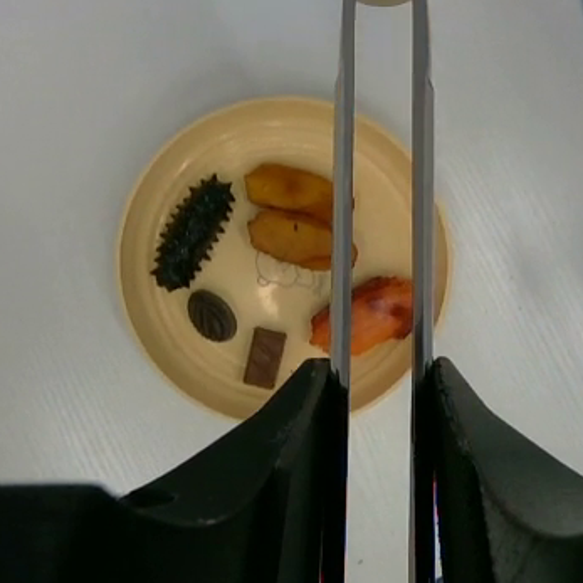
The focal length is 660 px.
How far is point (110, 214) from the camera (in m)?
0.41
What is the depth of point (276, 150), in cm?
40.7
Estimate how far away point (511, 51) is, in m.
0.43
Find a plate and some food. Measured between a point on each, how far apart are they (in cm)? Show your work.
Plate: at (276, 296), depth ≈ 41.4 cm
Food: at (194, 229), depth ≈ 38.8 cm
Difference in the image plane ≈ 6.0 cm
Depth difference = 41.4 - 38.8 = 2.6 cm
Straight-line distance = √(difference in the image plane² + depth difference²) = √(6.0² + 2.6²) = 6.5 cm
